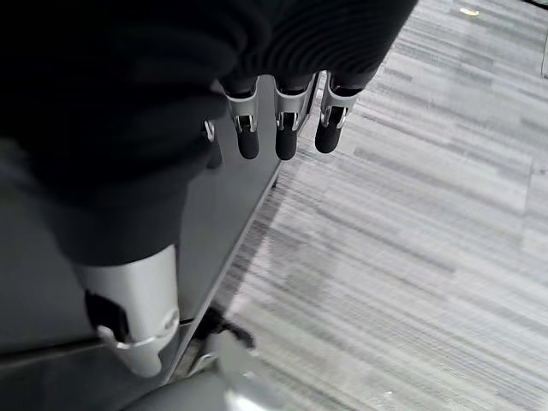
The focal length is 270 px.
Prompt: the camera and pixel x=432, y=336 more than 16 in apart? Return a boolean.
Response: true

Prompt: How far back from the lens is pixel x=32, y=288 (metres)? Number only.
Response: 0.100

